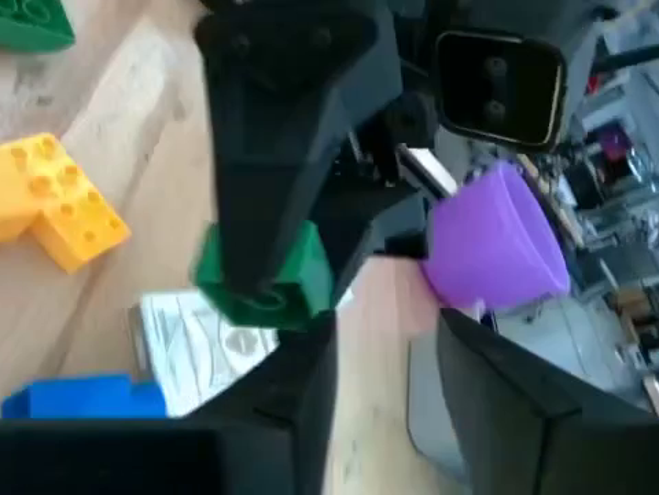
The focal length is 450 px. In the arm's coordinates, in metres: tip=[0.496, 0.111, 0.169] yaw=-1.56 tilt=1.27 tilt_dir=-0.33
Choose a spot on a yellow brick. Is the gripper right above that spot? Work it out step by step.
Yellow brick: at (80, 227)
Where the gripper would land: (85, 471)
Error right in the image ≈ -0.053 m
Error up in the image ≈ 0.092 m
Image right, in the arm's axes = (cos(yaw), sin(yaw)) = (cos(-1.56), sin(-1.56)) = (0.011, -1.000)
Image up, in the arm's axes = (-sin(yaw), cos(yaw)) = (1.000, 0.011)
Move = error right · image right + error up · image up = -0.053 · (0.011, -1.000) + 0.092 · (1.000, 0.011) = (0.091, 0.054) m
Goal = tip + move = (0.496, 0.111) + (0.091, 0.054) = (0.587, 0.165) m
Distance to move = √(0.091² + 0.054²) = 0.106 m
Lined up (within 0.02 m)? 0.106 ≥ 0.02, so no
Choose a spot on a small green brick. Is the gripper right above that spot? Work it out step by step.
Small green brick: at (15, 25)
Where the gripper would land: (85, 471)
Error right in the image ≈ -0.127 m
Error up in the image ≈ 0.176 m
Image right, in the arm's axes = (cos(yaw), sin(yaw)) = (cos(-1.56), sin(-1.56)) = (0.011, -1.000)
Image up, in the arm's axes = (-sin(yaw), cos(yaw)) = (1.000, 0.011)
Move = error right · image right + error up · image up = -0.127 · (0.011, -1.000) + 0.176 · (1.000, 0.011) = (0.175, 0.129) m
Goal = tip + move = (0.496, 0.111) + (0.175, 0.129) = (0.671, 0.240) m
Distance to move = √(0.175² + 0.129²) = 0.217 m
Lined up (within 0.02 m)? 0.217 ≥ 0.02, so no
